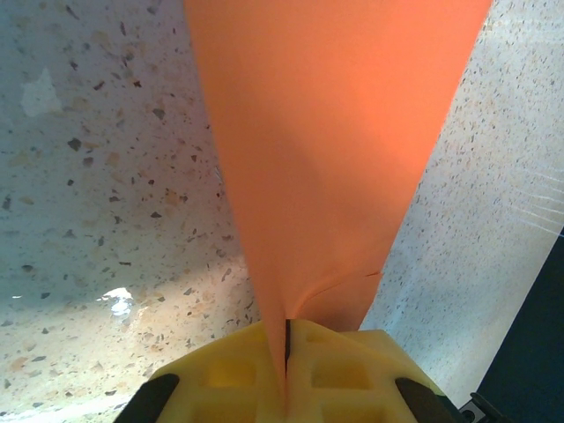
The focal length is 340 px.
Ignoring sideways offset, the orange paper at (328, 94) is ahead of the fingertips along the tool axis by 4.2 cm.
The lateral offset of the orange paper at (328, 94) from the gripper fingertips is 1.2 cm to the right.
